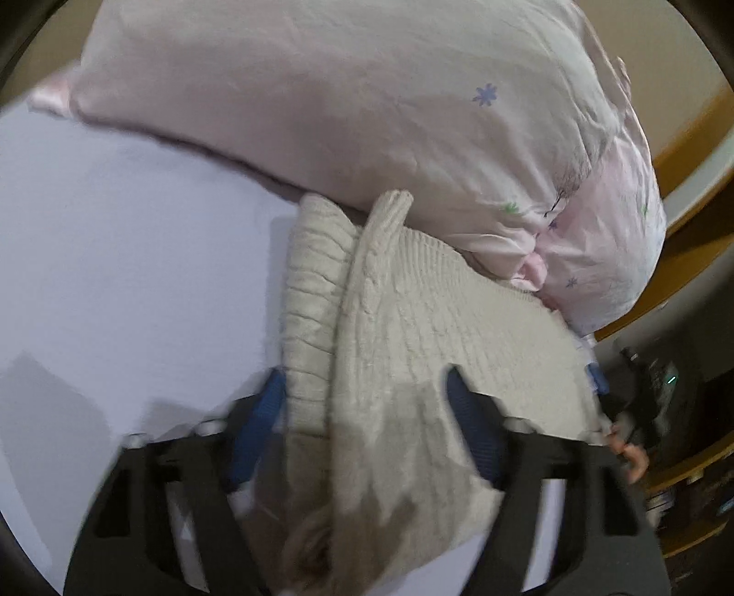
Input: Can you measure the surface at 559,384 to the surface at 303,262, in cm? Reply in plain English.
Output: Measured in 3D, the distance from the surface at 559,384 to the surface at 303,262 is 35.6 centimeters.
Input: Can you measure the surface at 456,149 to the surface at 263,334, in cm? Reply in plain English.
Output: Measured in 3D, the distance from the surface at 456,149 to the surface at 263,334 is 18.5 centimeters.
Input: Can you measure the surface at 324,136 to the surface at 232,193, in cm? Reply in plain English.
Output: Measured in 3D, the distance from the surface at 324,136 to the surface at 232,193 is 7.3 centimeters.
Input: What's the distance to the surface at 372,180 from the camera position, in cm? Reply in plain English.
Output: The camera's distance to the surface at 372,180 comes out to 19.6 centimeters.
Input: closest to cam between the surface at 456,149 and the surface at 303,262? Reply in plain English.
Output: Between the surface at 303,262 and the surface at 456,149, the nearer to the camera turns out to be the surface at 303,262.
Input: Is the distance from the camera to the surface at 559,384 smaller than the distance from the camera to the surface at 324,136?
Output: No
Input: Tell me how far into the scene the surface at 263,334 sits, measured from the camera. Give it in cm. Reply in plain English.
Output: From the viewpoint of this photo, the surface at 263,334 is 11.2 centimeters away.
